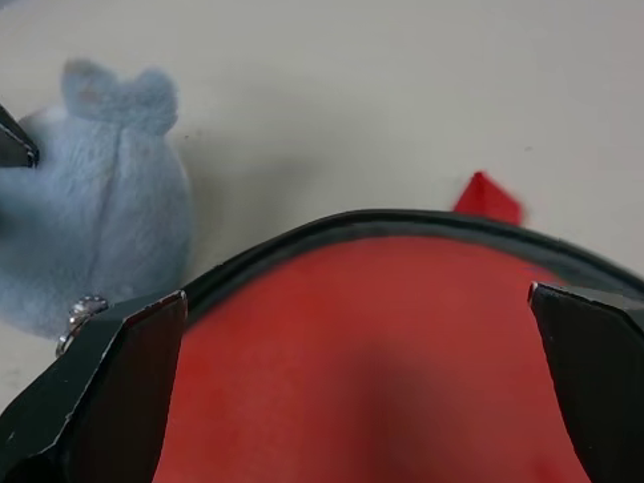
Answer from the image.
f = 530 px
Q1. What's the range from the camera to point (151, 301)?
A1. around 9.2 cm

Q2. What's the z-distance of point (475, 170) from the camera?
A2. around 21.5 cm

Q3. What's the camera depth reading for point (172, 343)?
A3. around 9.2 cm

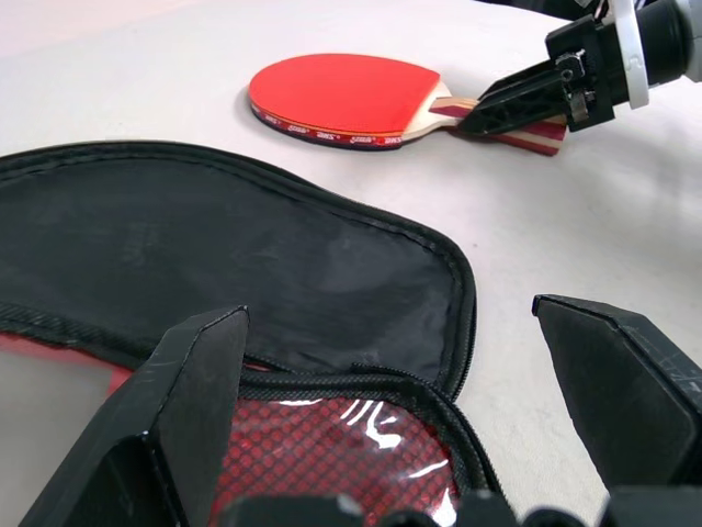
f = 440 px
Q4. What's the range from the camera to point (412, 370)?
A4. around 18.1 cm

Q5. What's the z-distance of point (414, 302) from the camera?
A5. around 20.8 cm

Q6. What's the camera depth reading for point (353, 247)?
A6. around 23.1 cm

